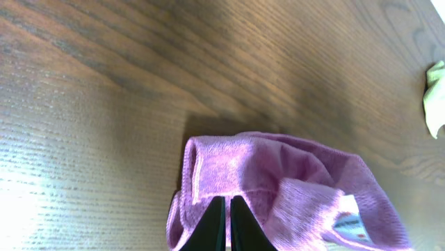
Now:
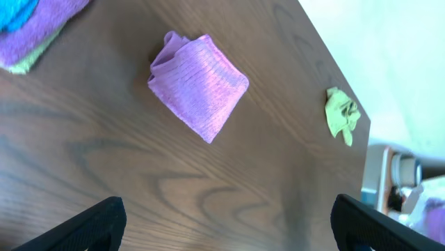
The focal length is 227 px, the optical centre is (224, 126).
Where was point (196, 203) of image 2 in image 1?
out of view
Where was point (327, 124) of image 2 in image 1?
[426, 125]
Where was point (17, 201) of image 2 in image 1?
out of view
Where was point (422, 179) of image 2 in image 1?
out of view
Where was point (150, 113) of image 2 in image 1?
out of view
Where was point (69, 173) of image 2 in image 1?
out of view
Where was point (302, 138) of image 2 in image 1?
[392, 162]
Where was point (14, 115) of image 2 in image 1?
out of view
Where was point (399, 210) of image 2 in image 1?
out of view
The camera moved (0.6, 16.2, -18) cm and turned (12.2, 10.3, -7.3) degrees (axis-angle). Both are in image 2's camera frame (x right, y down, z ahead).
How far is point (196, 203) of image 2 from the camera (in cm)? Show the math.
In image 1: out of view, so can't triangulate
Depth by eye: about 38.7 cm
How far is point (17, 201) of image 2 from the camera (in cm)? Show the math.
In image 1: out of view, so can't triangulate
Depth by eye: about 23.6 cm
